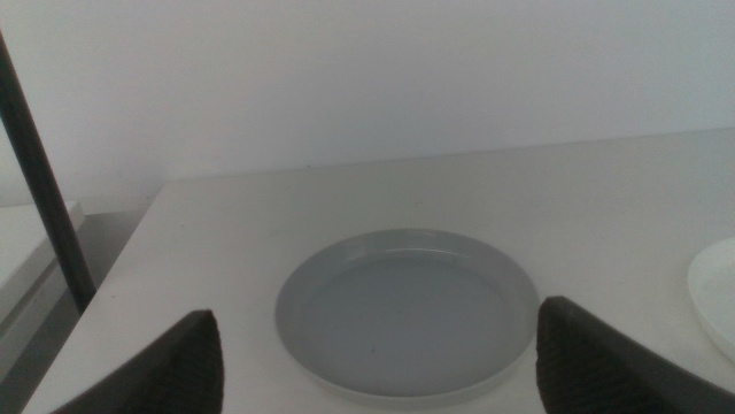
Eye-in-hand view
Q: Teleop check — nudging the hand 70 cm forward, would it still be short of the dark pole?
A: nope
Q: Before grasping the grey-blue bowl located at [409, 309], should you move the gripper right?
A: yep
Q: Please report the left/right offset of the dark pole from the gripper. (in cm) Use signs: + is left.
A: +25.1
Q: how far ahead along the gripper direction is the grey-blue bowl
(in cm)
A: 23.1
